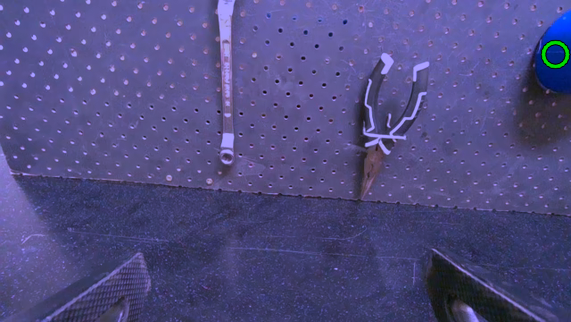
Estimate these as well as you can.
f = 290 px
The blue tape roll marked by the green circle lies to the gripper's right.
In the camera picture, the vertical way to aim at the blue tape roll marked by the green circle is up.
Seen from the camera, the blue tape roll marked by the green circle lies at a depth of 287 mm.
